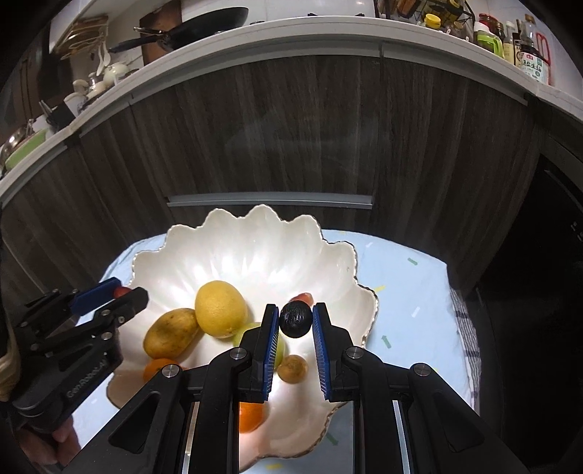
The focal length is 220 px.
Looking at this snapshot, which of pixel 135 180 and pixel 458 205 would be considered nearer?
pixel 458 205

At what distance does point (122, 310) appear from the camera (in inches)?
4.68

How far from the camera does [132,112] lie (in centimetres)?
39.0

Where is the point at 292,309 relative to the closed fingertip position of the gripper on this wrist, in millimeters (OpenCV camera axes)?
(-2, -5, -9)

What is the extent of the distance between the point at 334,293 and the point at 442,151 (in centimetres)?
39.2

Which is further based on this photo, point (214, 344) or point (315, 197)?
point (315, 197)

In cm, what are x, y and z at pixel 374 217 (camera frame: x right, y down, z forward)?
(19.7, -8.1, 52.3)

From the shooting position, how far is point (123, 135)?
440mm

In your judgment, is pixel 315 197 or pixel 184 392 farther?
pixel 315 197

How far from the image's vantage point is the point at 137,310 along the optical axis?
0.456 feet

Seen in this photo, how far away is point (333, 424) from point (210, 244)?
256 mm

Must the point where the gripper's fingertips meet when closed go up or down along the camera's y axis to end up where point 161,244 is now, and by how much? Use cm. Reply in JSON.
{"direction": "up", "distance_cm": 4.9}

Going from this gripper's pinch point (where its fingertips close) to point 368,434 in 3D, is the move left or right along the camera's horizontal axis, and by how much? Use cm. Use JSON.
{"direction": "right", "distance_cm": 1.9}

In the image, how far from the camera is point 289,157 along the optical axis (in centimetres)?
45.4

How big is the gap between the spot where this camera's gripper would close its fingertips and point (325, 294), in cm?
10.7

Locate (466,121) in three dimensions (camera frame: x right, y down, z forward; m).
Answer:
(0.345, -0.259, 0.291)

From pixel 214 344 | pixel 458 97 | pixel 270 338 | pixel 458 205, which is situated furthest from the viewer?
pixel 458 205

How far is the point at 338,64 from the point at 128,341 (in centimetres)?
51.9

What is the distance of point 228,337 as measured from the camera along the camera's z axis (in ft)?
0.69

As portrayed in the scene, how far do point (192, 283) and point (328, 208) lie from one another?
36.3 centimetres

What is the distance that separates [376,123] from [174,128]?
0.46m

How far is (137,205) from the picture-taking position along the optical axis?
64.0cm

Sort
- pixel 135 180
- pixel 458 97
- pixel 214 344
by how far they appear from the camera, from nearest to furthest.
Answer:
1. pixel 214 344
2. pixel 458 97
3. pixel 135 180

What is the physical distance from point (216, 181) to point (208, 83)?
252mm

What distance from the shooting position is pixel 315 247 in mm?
246

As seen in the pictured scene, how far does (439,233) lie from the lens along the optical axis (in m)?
0.51

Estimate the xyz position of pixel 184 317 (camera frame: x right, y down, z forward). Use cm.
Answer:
(-11.7, 7.1, 21.3)
